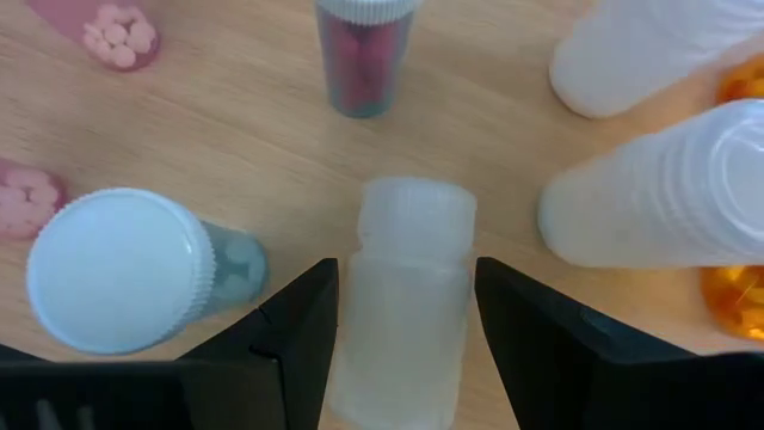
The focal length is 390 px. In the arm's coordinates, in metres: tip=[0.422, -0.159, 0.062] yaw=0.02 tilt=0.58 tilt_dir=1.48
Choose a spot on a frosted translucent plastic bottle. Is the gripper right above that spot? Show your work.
Frosted translucent plastic bottle: pixel (400, 300)
Spot straight below the gripper: (415, 279)
Offset right in the image ~ -0.005 m
Offset up in the image ~ -0.006 m
Image right, in the arm's axes = (cos(yaw), sin(yaw)) = (cos(0.02), sin(0.02)) = (1.000, 0.020)
Image up, in the arm's axes = (-sin(yaw), cos(yaw)) = (-0.020, 1.000)
Move = offset right * image right + offset up * image up = -0.005 * (1.000, 0.020) + (-0.006) * (-0.020, 1.000) = (-0.005, -0.006) m
Target = tip + move = (0.422, -0.159) + (-0.005, -0.006) = (0.417, -0.165) m
Length of the move = sqrt((-0.005)**2 + (-0.006)**2) = 0.008 m
Lined up (within 0.02 m)? 0.008 < 0.02, so yes
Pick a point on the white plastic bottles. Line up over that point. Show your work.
White plastic bottles: pixel (657, 208)
Spot straight below the gripper: (415, 279)
Offset right in the image ~ 0.043 m
Offset up in the image ~ 0.013 m
Image right, in the arm's axes = (cos(yaw), sin(yaw)) = (cos(0.02), sin(0.02)) = (1.000, 0.020)
Image up, in the arm's axes = (-sin(yaw), cos(yaw)) = (-0.020, 1.000)
Move = offset right * image right + offset up * image up = 0.043 * (1.000, 0.020) + 0.013 * (-0.020, 1.000) = (0.043, 0.014) m
Target = tip + move = (0.422, -0.159) + (0.043, 0.014) = (0.465, -0.145) m
Length of the move = sqrt(0.043**2 + 0.014**2) = 0.045 m
Already lined up (within 0.02 m)? 0.045 >= 0.02, so no
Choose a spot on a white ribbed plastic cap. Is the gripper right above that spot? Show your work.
White ribbed plastic cap: pixel (114, 269)
Spot straight below the gripper: (415, 279)
Offset right in the image ~ -0.057 m
Offset up in the image ~ -0.001 m
Image right, in the arm's axes = (cos(yaw), sin(yaw)) = (cos(0.02), sin(0.02)) = (1.000, 0.020)
Image up, in the arm's axes = (-sin(yaw), cos(yaw)) = (-0.020, 1.000)
Move = offset right * image right + offset up * image up = -0.057 * (1.000, 0.020) + (-0.001) * (-0.020, 1.000) = (-0.057, -0.002) m
Target = tip + move = (0.422, -0.159) + (-0.057, -0.002) = (0.365, -0.161) m
Length of the move = sqrt((-0.057)**2 + (-0.002)**2) = 0.057 m
Lined up (within 0.02 m)? 0.057 >= 0.02, so no
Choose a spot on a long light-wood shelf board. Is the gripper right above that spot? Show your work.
Long light-wood shelf board: pixel (240, 133)
Spot straight below the gripper: (415, 279)
Offset right in the image ~ -0.056 m
Offset up in the image ~ 0.048 m
Image right, in the arm's axes = (cos(yaw), sin(yaw)) = (cos(0.02), sin(0.02)) = (1.000, 0.020)
Image up, in the arm's axes = (-sin(yaw), cos(yaw)) = (-0.020, 1.000)
Move = offset right * image right + offset up * image up = -0.056 * (1.000, 0.020) + 0.048 * (-0.020, 1.000) = (-0.057, 0.047) m
Target = tip + move = (0.422, -0.159) + (-0.057, 0.047) = (0.365, -0.112) m
Length of the move = sqrt((-0.057)**2 + 0.047**2) = 0.074 m
Lined up (within 0.02 m)? 0.074 >= 0.02, so no
